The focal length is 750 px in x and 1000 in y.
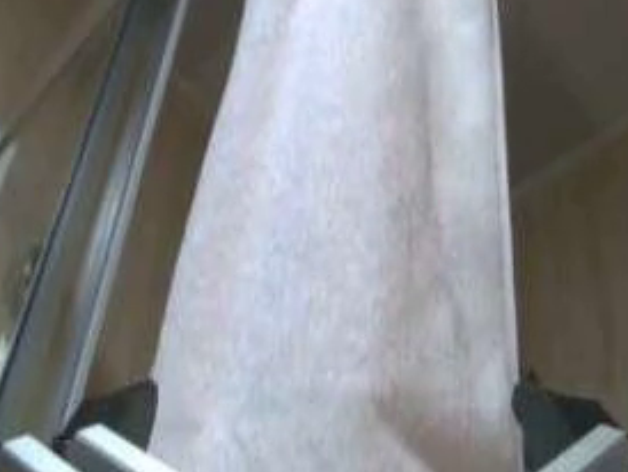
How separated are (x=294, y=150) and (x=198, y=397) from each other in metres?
0.134

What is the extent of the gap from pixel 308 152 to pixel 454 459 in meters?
0.159

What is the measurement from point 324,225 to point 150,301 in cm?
87.1

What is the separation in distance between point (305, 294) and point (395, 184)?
3.14 inches

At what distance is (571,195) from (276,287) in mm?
1125

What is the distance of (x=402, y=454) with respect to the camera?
1.066ft

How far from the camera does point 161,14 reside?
0.836 metres

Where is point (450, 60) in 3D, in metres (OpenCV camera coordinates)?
(0.097, -0.095, 0.530)

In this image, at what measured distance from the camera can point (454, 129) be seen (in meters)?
0.488

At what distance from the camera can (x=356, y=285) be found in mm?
365

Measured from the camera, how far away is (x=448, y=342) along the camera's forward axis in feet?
1.228

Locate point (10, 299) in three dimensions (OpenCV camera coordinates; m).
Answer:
(-0.410, 0.062, 1.003)

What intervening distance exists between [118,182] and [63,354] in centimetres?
14.8

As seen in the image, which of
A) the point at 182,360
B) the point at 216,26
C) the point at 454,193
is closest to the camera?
the point at 182,360

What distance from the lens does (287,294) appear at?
0.373m

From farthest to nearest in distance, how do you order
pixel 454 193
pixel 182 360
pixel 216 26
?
pixel 216 26
pixel 454 193
pixel 182 360

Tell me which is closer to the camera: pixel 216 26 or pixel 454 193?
pixel 454 193

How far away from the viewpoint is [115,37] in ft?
2.651

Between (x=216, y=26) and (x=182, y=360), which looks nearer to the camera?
(x=182, y=360)

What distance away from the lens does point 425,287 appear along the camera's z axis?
38.6 cm

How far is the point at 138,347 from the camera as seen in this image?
116.9cm

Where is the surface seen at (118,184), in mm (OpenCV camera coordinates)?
(-181, -37, 685)
